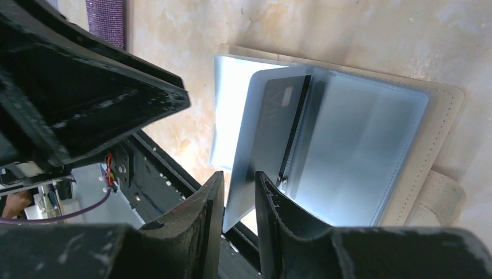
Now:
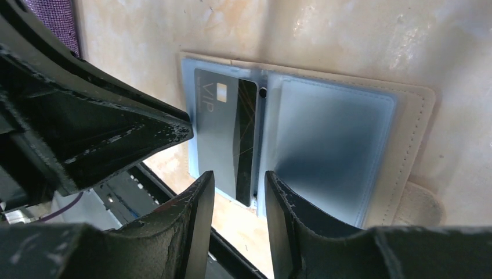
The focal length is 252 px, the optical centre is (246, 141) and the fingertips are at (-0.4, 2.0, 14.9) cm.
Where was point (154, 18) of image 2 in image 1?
[198, 30]
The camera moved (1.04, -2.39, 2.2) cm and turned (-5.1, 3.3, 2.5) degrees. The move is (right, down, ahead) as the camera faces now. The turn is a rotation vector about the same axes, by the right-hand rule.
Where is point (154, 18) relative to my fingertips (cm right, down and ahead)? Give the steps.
Match in image 1: (198, 30)
Lens distortion: small
Corrected for the turn = (198, 30) rotated by (5.1, -3.3, -2.5) degrees = (175, 3)
Disparity in x = 175 - 154 = 21 px
Pixels from centre = 175 - 246 = -71 px
Depth = (focal length * move right - pixels from centre * move ahead) / disparity = (252 * 1.04 - (-71) * 2.2) / 21 = (262.08 - (-156.2)) / 21 = 418.28 / 21 = 19.9 cm
Right of the camera = (x - centre x) * depth / focal length = (154 - 246) * 19.9 / 252 = -7.3 cm
Down from the camera = (y - centre y) * depth / focal length = (18 - 141) * 19.9 / 252 = -9.7 cm
From the fingertips = (right, down, depth) - fingertips = (-7.3, -9.7, 19.9) - (-0.4, 2.0, 14.9) = (-6.9, -11.7, 5.0) cm
Is that point where the fingertips would close? no
